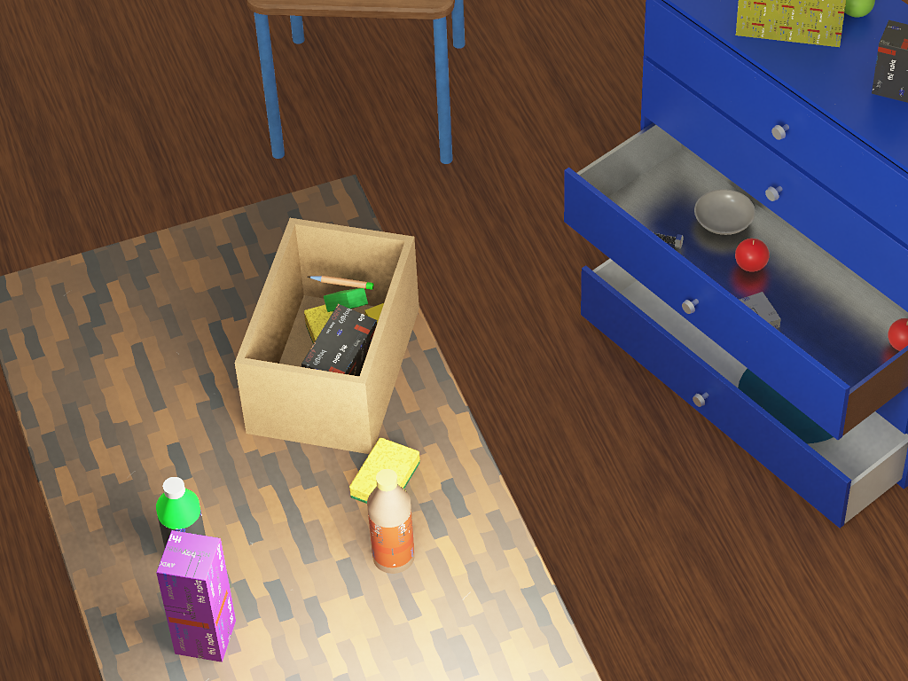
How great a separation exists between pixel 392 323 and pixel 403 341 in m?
0.116

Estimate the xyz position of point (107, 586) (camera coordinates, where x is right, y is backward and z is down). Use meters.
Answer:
(-0.505, -3.369, 0.359)

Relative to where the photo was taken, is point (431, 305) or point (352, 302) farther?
point (431, 305)

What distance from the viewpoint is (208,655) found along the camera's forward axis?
3.272 m

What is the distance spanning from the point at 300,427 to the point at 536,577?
1.435ft

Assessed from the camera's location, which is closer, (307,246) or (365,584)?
(365,584)

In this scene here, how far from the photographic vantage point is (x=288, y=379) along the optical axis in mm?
3414

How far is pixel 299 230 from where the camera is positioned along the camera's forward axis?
141.81 inches

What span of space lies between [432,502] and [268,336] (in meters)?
0.364

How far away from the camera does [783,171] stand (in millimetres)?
4273

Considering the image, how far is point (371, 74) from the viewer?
536.7cm

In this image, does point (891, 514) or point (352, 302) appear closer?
point (352, 302)

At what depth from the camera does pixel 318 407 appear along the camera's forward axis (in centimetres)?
345.0

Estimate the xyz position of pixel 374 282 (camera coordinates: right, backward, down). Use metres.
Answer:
(-0.126, -3.654, -0.092)

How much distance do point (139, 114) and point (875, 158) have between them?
1.948 m

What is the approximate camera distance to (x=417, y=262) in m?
4.983

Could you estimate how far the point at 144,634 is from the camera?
3.313 meters
